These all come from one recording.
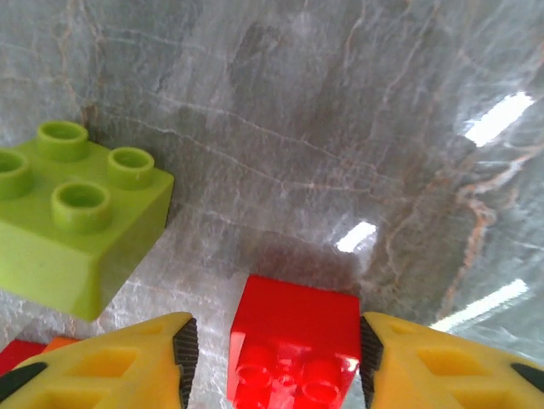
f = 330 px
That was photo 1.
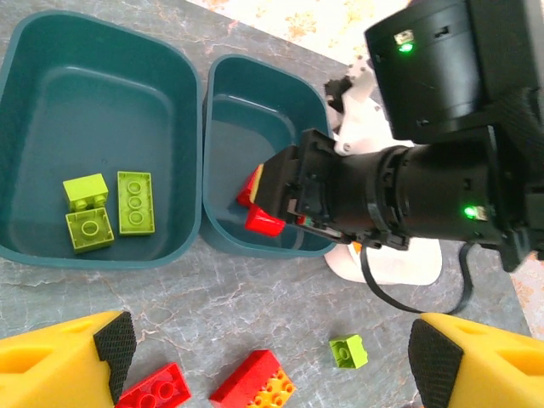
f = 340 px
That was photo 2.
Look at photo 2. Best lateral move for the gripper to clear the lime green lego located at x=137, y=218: right.
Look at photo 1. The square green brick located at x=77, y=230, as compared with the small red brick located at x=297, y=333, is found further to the left in the image.
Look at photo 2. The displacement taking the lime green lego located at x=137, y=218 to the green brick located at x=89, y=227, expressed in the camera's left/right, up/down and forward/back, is 31 millimetres to the left, 6 millimetres down and 29 millimetres back.
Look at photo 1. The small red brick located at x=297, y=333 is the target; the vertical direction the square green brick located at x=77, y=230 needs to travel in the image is down.
